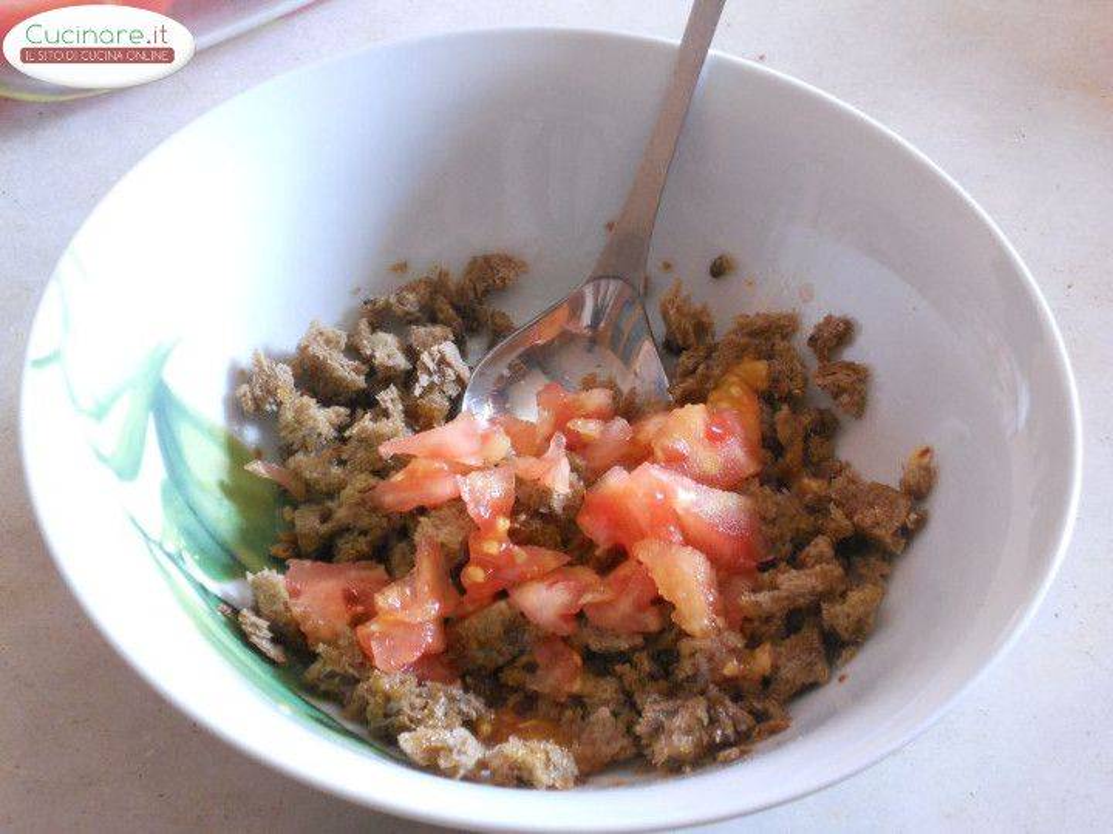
Question: Report the depth value at the chopped tomato piece at (671,515).
Answer: 33.4 cm

Question: Which of the two, the spoon bowl at (572,352) or the bowl rim, is further from the camera?
Answer: the spoon bowl

Question: Find the distance between the bread crumb at (530,763) and the camera.
Answer: 30.2 cm

Question: Pick the nearer of the point at (943,44) and the point at (572,67).
Answer: the point at (572,67)

Question: Estimate the camera's range to the point at (769,382).
Answer: 36.5 cm

Question: does the point at (569,419) sit further than 70 cm away from the lens
True or false?
Answer: false

Question: Please compute the straight-line distance between the spoon bowl at (572,352) and the chopped tomato piece at (671,515).
Answer: 6.2 cm

